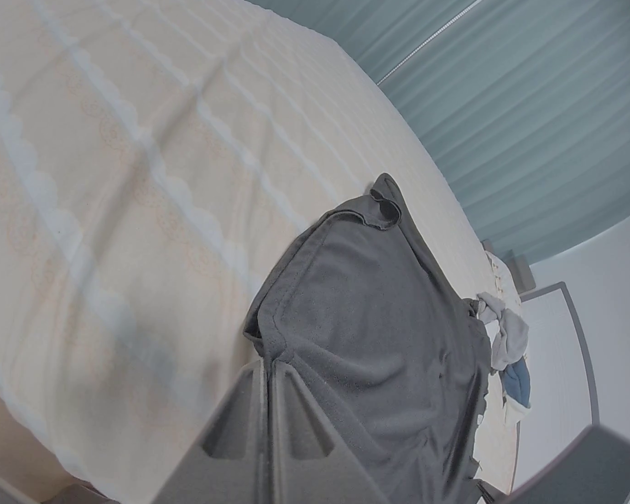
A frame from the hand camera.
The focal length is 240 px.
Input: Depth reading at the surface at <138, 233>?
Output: 4.1 in
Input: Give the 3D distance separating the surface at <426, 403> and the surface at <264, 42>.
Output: 23.2 in
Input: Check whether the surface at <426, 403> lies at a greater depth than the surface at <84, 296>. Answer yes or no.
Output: Yes
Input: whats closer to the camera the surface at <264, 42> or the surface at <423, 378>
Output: The surface at <423, 378>
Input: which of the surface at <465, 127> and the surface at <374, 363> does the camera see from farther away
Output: The surface at <465, 127>
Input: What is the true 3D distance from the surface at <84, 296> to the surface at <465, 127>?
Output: 68.4 in
